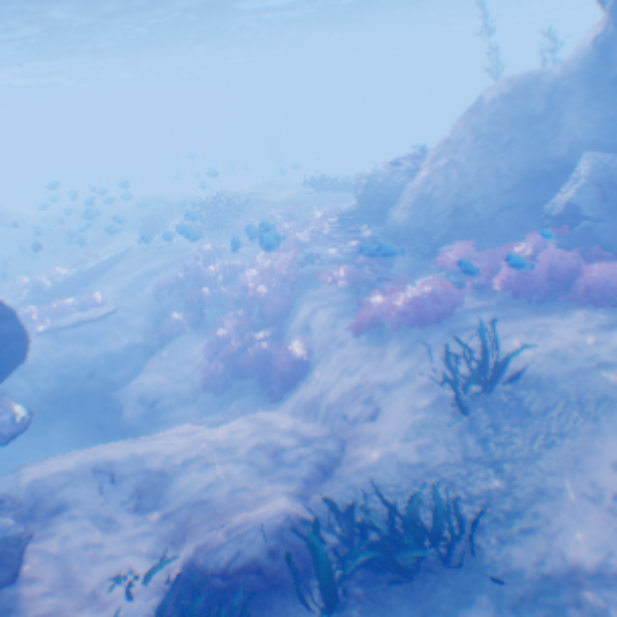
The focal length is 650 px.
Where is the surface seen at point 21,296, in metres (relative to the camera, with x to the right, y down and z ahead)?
(-11.27, -0.47, 24.21)

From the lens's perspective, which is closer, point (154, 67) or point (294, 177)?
point (154, 67)

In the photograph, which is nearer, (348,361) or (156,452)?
(156,452)

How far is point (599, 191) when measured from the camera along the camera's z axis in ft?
47.2

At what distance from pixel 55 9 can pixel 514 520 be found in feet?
94.6

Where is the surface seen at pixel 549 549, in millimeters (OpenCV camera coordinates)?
(2463, 2454, 7949)

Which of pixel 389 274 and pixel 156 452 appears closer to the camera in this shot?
pixel 156 452

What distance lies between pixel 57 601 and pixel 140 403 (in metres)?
8.75

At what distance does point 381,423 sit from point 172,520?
364cm

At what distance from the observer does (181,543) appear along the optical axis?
963 centimetres

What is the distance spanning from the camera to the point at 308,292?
18.5m

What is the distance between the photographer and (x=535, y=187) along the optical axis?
16.8 metres

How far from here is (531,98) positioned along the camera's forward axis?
1690cm

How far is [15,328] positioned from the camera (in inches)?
475

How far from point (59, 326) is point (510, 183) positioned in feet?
46.2

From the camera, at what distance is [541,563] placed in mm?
7867

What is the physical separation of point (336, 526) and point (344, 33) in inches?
2169

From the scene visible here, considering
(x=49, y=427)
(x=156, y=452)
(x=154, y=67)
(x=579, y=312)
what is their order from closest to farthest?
(x=156, y=452) → (x=579, y=312) → (x=49, y=427) → (x=154, y=67)

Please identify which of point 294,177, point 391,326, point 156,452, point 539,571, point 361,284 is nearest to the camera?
point 539,571

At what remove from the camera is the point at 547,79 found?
55.0 feet

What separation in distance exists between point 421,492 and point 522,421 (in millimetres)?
1664

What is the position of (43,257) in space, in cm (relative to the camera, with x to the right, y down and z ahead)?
(-1479, -281, 3431)

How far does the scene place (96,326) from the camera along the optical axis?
891 inches
